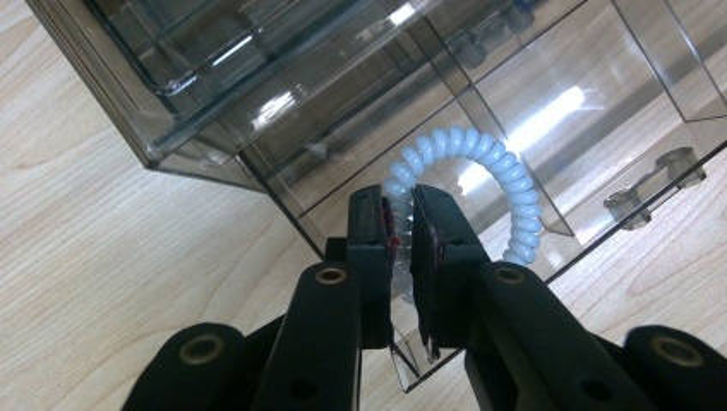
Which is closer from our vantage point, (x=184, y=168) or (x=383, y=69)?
(x=184, y=168)

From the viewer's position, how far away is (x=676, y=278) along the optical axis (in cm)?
18.0

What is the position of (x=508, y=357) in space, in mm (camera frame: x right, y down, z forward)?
(23, 25, 60)

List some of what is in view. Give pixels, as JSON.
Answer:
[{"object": "white coil ring", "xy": [480, 177]}, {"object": "clear box", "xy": [259, 95]}]

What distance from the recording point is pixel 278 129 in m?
0.178

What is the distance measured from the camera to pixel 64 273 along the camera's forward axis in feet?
0.582

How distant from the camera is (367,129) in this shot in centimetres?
17.9

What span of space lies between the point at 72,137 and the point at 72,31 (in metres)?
0.132

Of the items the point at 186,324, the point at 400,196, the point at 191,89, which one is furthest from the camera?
the point at 186,324

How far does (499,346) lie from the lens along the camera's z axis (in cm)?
6.4

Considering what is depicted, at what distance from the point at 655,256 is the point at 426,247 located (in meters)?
0.157

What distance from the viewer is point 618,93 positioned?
0.593ft

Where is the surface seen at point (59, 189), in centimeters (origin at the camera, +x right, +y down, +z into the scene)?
(-14.7, -0.8, 17.8)

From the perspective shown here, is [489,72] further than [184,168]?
Yes

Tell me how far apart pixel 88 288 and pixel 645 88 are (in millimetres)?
288

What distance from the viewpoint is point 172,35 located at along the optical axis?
0.181 m

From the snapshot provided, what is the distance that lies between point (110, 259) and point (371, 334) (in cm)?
15.6

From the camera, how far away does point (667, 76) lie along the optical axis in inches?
7.13
